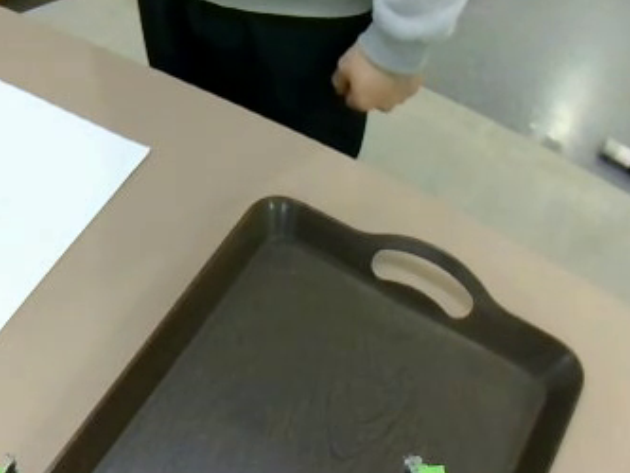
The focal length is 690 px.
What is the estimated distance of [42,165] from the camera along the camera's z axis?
56.8 cm

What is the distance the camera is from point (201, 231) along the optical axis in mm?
545

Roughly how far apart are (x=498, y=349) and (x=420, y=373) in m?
0.07

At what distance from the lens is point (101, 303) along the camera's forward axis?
19.76 inches

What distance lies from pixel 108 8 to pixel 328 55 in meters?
1.44

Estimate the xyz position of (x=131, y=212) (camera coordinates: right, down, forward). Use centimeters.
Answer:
(-15.1, -2.0, 54.9)

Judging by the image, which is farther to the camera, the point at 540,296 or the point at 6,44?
the point at 6,44

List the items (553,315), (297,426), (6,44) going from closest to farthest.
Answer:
(297,426) < (553,315) < (6,44)

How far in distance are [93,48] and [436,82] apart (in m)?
1.46

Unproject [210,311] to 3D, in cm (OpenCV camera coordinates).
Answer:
(-7.7, 5.5, 50.0)

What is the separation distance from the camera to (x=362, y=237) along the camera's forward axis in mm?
526

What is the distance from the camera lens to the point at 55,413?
1.481 ft

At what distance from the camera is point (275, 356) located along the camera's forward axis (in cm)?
48.8

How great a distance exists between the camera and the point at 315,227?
1.751ft

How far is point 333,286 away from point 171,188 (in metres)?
0.16

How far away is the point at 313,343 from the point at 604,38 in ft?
7.03

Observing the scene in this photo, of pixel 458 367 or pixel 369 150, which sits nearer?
pixel 458 367

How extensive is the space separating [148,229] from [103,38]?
1568 mm

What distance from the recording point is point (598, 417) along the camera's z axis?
0.49m

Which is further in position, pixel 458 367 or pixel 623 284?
pixel 623 284

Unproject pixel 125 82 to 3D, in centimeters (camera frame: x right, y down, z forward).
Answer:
(-17.9, -15.1, 63.0)

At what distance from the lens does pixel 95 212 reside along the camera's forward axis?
1.792ft

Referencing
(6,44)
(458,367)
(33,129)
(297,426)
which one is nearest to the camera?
(297,426)
